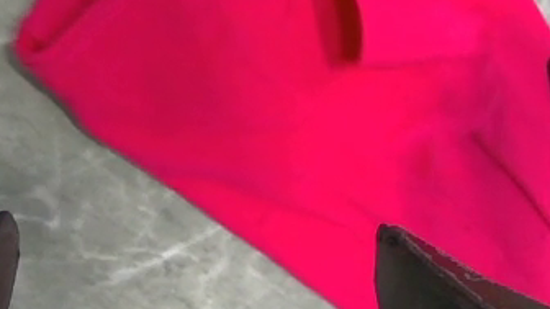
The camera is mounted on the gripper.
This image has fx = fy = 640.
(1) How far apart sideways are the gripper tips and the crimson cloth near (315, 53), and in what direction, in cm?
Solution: 5.5 right
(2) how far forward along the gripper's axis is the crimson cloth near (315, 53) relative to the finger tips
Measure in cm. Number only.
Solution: 18.4
